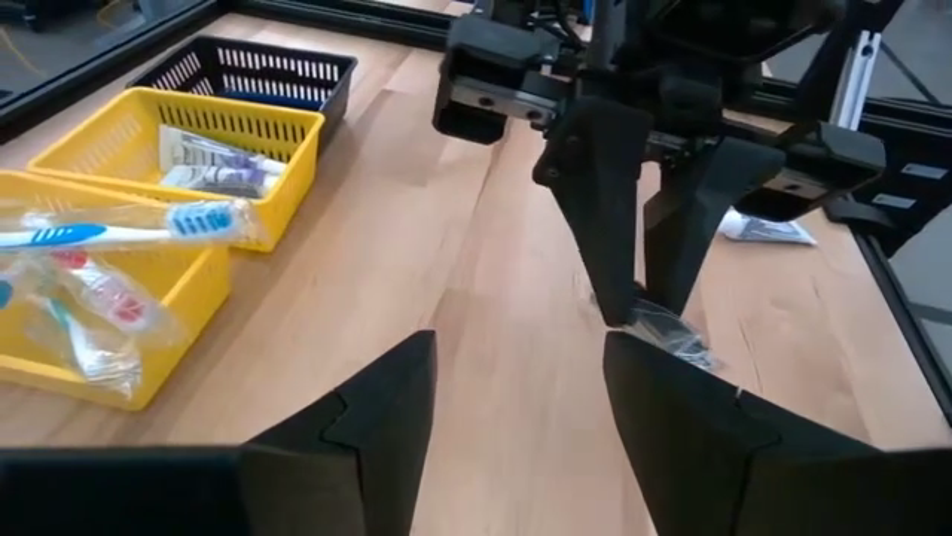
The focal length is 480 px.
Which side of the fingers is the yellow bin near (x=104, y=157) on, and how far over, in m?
left by 0.283 m
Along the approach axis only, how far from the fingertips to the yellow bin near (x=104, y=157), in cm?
25.6 cm
